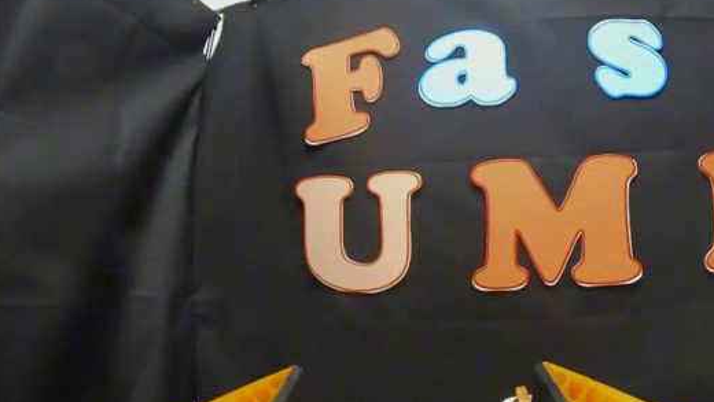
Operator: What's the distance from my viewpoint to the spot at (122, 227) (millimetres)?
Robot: 891
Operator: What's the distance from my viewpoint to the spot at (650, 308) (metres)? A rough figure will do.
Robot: 0.71
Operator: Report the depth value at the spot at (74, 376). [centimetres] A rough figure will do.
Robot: 67
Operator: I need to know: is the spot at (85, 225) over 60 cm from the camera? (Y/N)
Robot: Y
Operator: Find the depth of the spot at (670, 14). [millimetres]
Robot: 851
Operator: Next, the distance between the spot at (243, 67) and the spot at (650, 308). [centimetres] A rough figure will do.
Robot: 120
